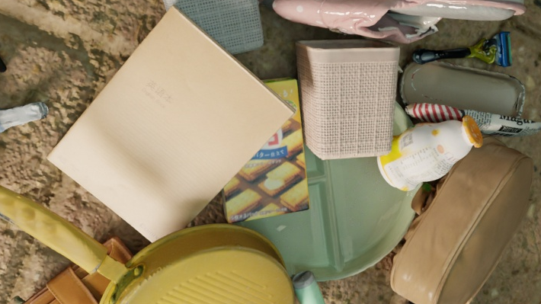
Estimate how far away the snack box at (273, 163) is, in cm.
71.8
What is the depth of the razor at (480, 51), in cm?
80.2
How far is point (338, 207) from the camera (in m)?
0.760
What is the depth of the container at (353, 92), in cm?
71.1
